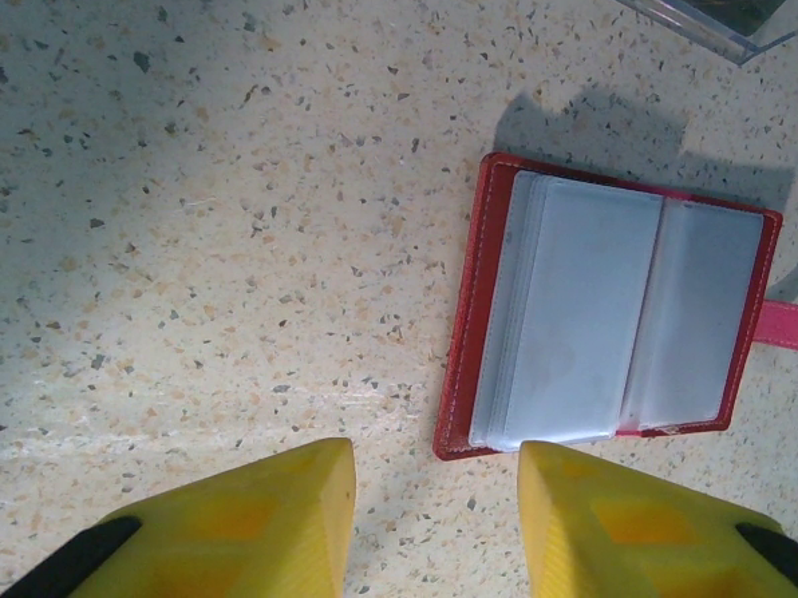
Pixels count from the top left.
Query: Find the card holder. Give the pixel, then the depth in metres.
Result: (616, 309), 0.19 meters
